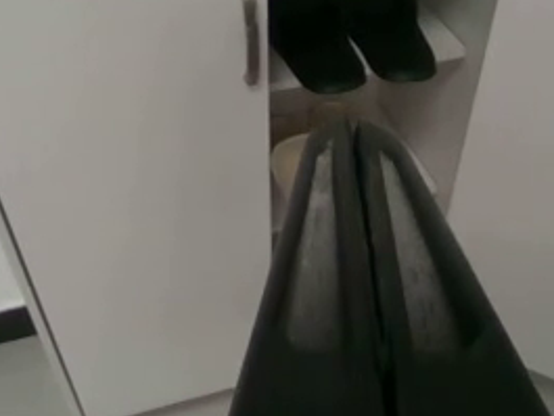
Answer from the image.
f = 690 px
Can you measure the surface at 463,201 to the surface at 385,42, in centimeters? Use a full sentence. Between the surface at 463,201 and the surface at 385,42, the distance is 23.9 cm.
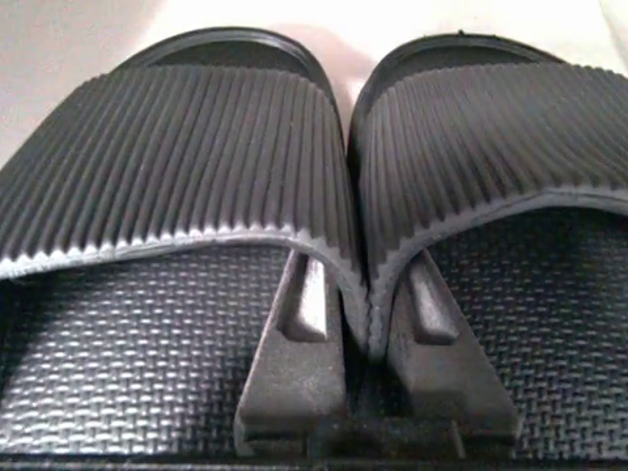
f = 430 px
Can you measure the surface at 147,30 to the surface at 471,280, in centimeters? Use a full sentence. Between the surface at 147,30 and the surface at 471,280, the distance is 19.4 cm.
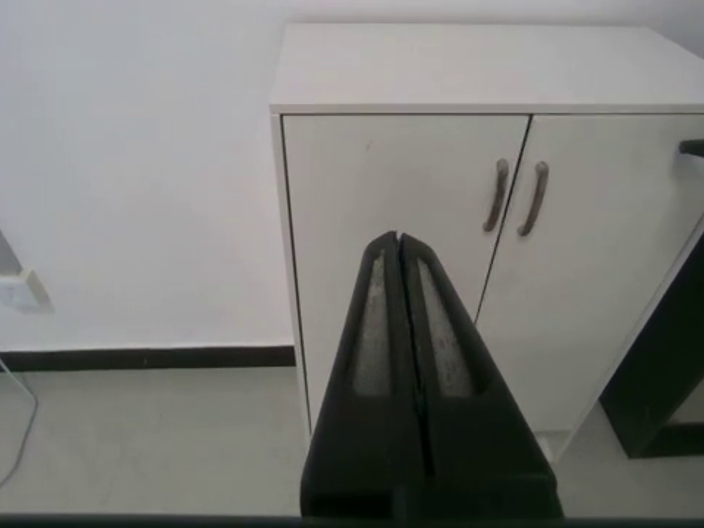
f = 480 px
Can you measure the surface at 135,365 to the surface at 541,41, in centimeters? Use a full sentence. Between the surface at 135,365 and the surface at 541,41, the distance is 118.3 cm.
